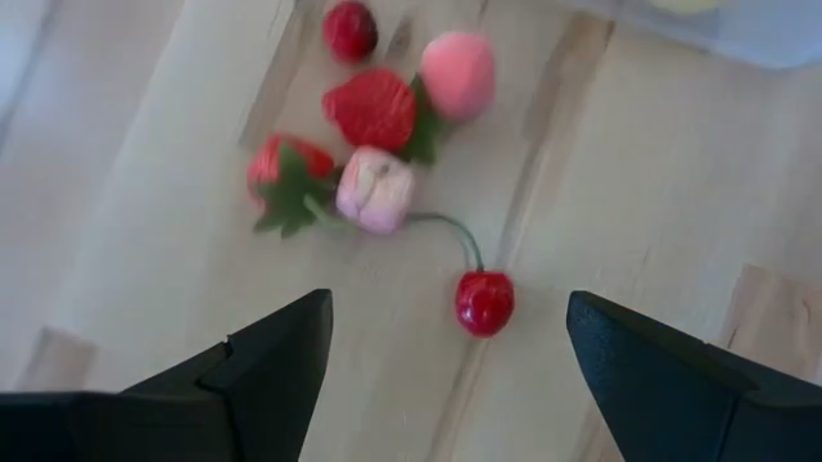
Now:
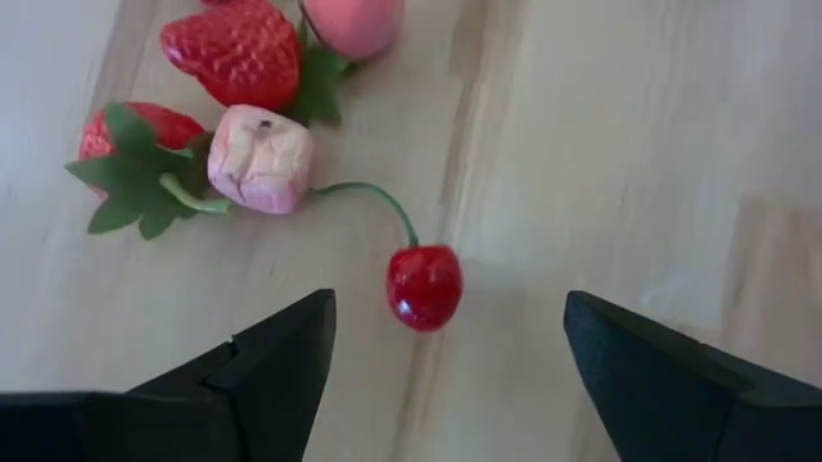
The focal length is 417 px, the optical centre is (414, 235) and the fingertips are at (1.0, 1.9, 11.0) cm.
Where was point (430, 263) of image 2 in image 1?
[491, 286]
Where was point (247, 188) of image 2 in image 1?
[365, 212]
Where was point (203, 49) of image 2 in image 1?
[351, 110]
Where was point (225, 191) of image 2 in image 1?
[348, 213]
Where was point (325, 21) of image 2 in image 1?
[439, 94]
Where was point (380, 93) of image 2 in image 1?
[467, 144]
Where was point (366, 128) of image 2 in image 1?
[452, 170]
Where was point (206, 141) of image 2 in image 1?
[338, 173]
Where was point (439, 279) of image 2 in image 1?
[497, 299]
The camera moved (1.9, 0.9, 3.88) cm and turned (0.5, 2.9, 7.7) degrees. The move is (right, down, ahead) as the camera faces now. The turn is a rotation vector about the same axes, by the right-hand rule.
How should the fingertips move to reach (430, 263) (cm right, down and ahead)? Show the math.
In image 1: (491, 286)
Lens distortion: small
Without the rotation = (491, 286) rotated by (-0.5, -2.9, -7.7) degrees = (476, 280)
Parallax in x = 476 − 430 = 46 px
Pixels from centre = 476 − 414 = 62 px
Depth = (focal length × move right − pixels from centre × move ahead) ÷ parallax = (417 × 1.9 − 62 × 3.88) ÷ 46 = (792.3 − 240.56) ÷ 46 = 551.74 ÷ 46 = 12.0 cm
Right of the camera = (x − centre x) × depth ÷ focal length = (430 − 414) × 12.0 ÷ 417 = 0.5 cm
Down from the camera = (y − centre y) × depth ÷ focal length = (263 − 235) × 12.0 ÷ 417 = 0.8 cm
From the fingertips = (right, down, depth) − fingertips = (0.5, 0.8, 12.0) − (1.0, 1.9, 11.0) = (-0.5, -1.1, 1.0) cm
If I closed now, would that point be between the fingertips? maybe
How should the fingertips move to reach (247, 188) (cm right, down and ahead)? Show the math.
In image 1: (365, 212)
Lens distortion: small
Without the rotation = (365, 212) rotated by (-0.5, -2.9, -7.7) degrees = (341, 224)
Parallax in x = 341 − 247 = 94 px
Pixels from centre = 341 − 414 = -73 px
Depth = (focal length × move right − pixels from centre × move ahead) ÷ parallax = (417 × 1.9 − (-73) × 3.88) ÷ 94 = (792.3 − (-283.24)) ÷ 94 = 1075.54 ÷ 94 = 11.4 cm
Right of the camera = (x − centre x) × depth ÷ focal length = (247 − 414) × 11.4 ÷ 417 = -4.6 cm
Down from the camera = (y − centre y) × depth ÷ focal length = (188 − 235) × 11.4 ÷ 417 = -1.3 cm
From the fingertips = (right, down, depth) − fingertips = (-4.6, -1.3, 11.4) − (1.0, 1.9, 11.0) = (-5.6, -3.2, 0.4) cm
If I closed now, would that point be between the fingertips? no
